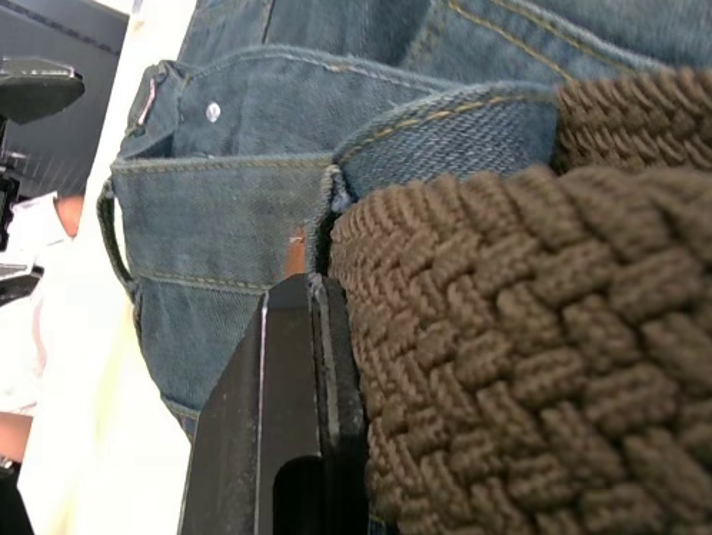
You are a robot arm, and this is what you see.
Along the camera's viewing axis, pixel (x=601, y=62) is 115 millimeters out.
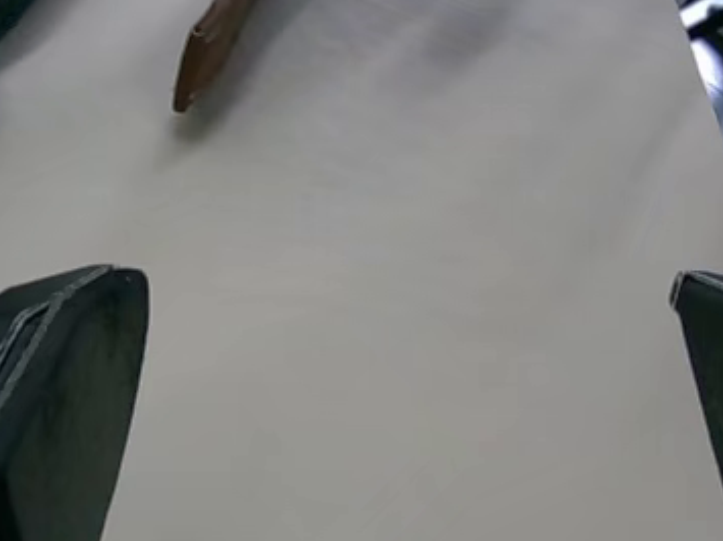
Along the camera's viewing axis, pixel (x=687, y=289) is 98 millimeters out.
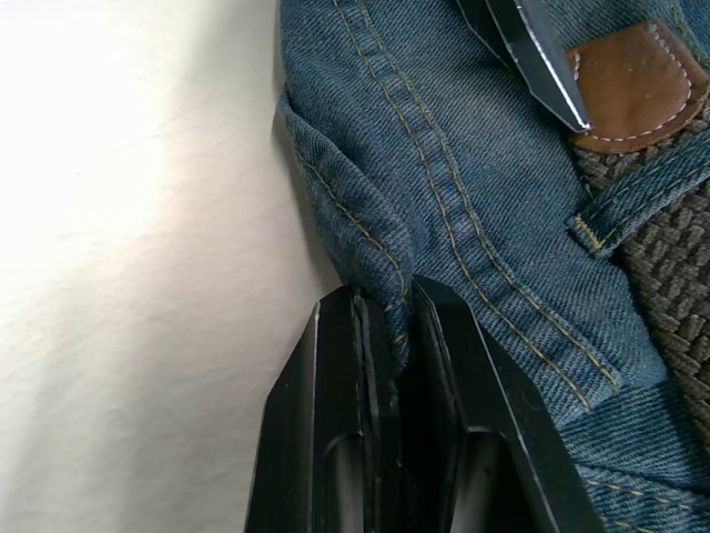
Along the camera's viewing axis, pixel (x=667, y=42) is 115 millimeters out.
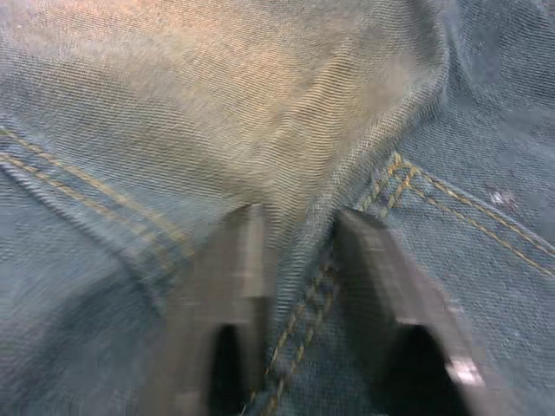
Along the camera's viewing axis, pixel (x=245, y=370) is 63 millimeters out.
